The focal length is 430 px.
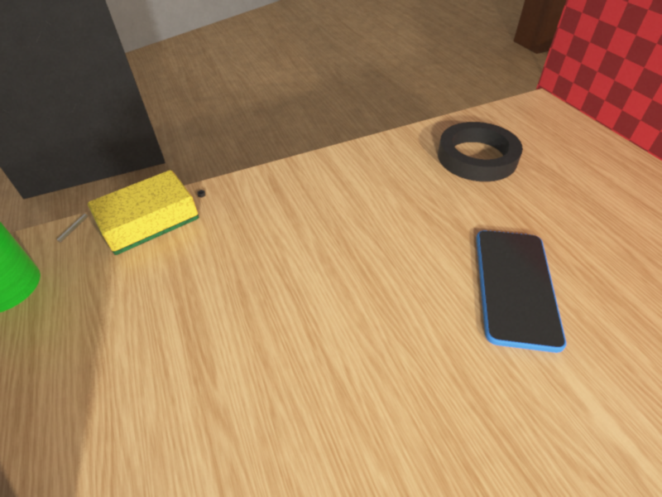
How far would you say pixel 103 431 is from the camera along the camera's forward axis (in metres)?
0.356

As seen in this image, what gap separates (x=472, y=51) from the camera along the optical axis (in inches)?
98.24

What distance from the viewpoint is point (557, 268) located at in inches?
18.23

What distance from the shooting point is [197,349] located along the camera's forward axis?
0.406m

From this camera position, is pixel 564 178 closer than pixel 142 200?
No

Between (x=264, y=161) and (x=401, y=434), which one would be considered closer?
(x=401, y=434)

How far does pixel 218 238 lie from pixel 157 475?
0.839ft

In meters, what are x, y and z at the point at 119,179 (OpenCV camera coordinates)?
(-0.867, -0.283, 1.752)

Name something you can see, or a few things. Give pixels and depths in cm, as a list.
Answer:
- sponge [143,211]: 48.8 cm
- phone [518,292]: 43.2 cm

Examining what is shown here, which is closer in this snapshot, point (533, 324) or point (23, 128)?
point (533, 324)

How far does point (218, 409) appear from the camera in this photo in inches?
14.44

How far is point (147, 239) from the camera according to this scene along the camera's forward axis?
503 millimetres

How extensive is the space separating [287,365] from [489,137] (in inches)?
17.25

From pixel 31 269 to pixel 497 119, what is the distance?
2.158 ft

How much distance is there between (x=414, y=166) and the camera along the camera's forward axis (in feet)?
1.941

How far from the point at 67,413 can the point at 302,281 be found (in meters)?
0.241

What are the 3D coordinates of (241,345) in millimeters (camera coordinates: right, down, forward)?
(-86, 93, 408)

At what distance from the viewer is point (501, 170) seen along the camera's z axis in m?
0.555
